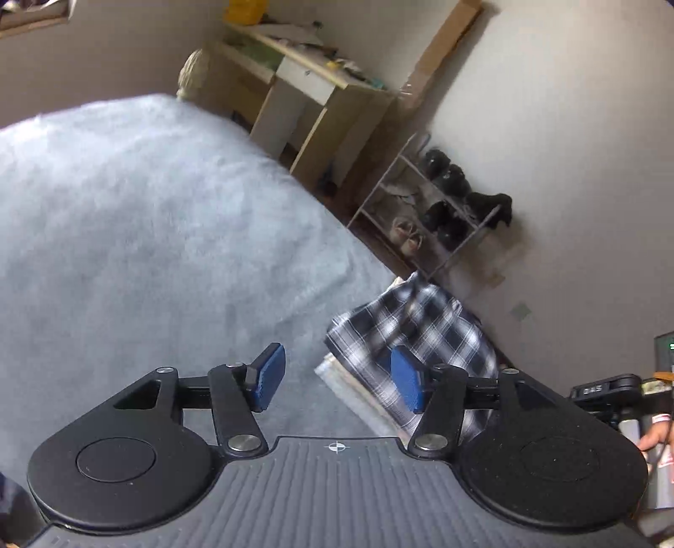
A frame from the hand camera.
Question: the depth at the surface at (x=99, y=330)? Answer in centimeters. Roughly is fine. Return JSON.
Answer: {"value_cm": 30}

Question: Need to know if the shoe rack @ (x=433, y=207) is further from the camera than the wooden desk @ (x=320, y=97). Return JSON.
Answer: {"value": true}

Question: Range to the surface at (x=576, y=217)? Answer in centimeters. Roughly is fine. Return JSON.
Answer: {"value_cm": 106}

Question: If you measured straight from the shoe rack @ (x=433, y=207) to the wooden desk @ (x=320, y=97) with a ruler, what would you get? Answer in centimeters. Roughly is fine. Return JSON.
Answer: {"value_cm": 63}

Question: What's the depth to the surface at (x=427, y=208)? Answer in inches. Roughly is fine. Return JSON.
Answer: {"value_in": 52}

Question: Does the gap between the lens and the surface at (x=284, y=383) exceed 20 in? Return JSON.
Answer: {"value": false}

